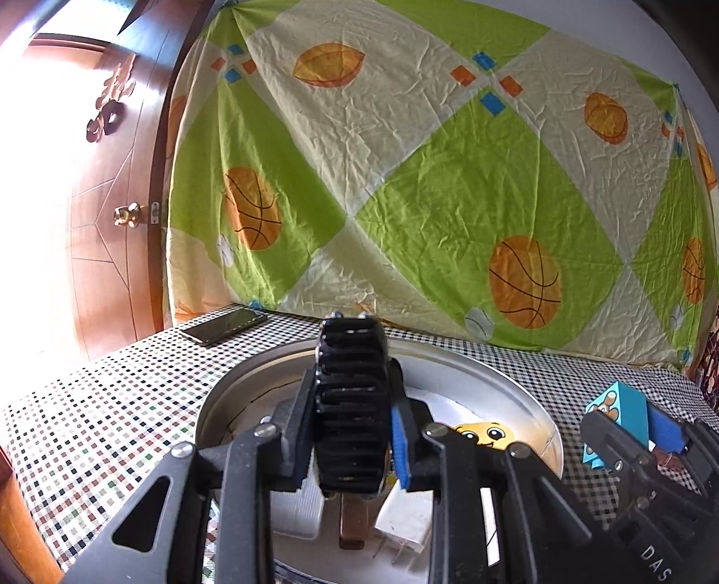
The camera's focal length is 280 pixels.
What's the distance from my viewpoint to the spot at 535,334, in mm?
437 mm
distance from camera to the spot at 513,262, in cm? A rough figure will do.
41 cm
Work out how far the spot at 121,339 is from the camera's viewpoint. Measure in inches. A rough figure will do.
25 in
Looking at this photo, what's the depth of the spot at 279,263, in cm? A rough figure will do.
50 cm
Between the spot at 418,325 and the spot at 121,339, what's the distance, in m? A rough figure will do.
0.87 m
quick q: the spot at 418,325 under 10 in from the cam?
No
